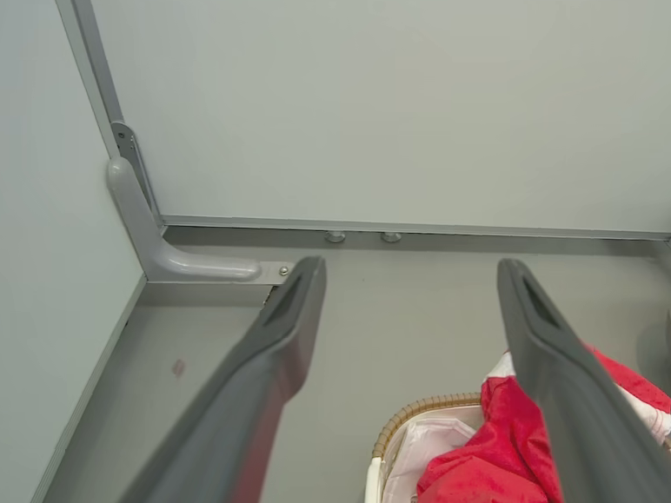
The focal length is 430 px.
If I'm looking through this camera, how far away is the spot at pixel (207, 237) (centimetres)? It's roughly 82.7 centimetres from the lens.
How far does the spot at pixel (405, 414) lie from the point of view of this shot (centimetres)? The spot at pixel (405, 414) sits about 39.7 centimetres away.
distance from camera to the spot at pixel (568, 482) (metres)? Its depth is about 0.063 metres.
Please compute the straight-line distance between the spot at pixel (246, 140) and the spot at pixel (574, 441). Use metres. Approximately 0.640 metres.
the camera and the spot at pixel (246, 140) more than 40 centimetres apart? Yep.
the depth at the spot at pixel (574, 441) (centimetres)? Maybe 6.1 centimetres.
